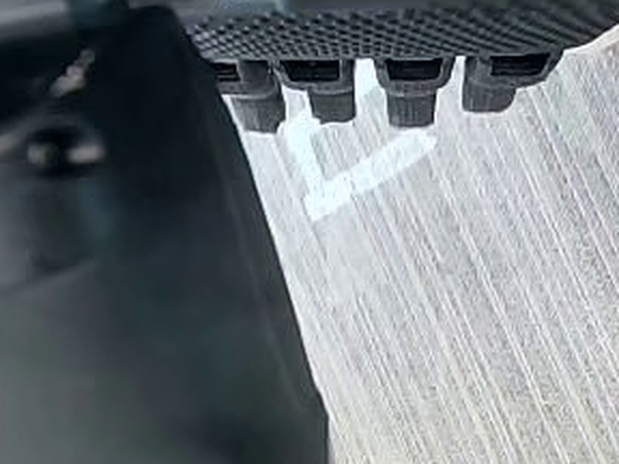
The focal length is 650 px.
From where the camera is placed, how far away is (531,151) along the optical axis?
0.707 metres

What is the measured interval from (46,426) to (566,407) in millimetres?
784

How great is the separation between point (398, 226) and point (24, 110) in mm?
852

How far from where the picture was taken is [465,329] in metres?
0.836

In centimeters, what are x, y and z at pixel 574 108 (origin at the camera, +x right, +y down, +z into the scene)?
(27.6, -12.8, 65.7)

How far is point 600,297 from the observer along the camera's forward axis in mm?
678

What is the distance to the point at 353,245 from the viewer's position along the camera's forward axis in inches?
38.22

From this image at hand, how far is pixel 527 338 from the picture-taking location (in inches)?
30.08

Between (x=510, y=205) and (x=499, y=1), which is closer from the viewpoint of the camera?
(x=499, y=1)

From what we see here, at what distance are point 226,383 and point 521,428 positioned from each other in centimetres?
82.2

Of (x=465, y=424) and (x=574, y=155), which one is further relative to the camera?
(x=465, y=424)

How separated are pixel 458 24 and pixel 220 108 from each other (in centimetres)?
3.7

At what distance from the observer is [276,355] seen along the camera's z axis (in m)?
0.065

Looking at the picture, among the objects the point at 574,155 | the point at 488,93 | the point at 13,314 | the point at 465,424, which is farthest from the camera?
the point at 465,424

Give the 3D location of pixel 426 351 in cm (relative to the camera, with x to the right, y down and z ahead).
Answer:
(16.3, 17.1, 90.1)

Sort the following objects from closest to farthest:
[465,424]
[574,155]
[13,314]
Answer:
1. [13,314]
2. [574,155]
3. [465,424]

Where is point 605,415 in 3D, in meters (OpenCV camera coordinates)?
(0.334, 0.211, 0.705)

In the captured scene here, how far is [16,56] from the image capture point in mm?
55

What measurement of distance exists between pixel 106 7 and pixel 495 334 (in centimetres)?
79.9

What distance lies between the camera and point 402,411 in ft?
3.169

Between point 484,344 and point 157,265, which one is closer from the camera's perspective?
point 157,265

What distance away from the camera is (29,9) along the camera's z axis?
55 millimetres

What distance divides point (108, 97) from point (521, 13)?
0.159 feet
